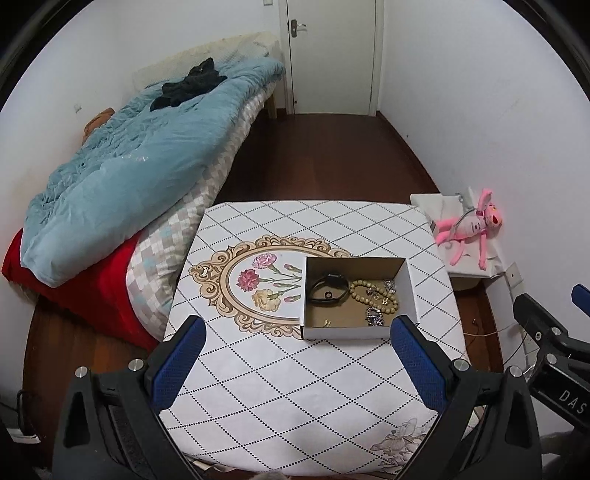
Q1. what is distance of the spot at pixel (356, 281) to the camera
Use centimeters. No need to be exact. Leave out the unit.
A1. 41

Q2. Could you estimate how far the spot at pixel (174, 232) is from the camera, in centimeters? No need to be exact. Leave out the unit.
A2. 51

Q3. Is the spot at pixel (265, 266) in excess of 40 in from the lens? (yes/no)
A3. No

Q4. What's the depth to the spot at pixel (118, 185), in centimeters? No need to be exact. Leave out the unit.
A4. 39

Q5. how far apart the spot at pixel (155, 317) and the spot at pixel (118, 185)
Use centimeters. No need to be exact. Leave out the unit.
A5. 32

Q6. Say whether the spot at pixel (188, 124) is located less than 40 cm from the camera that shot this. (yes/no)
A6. No

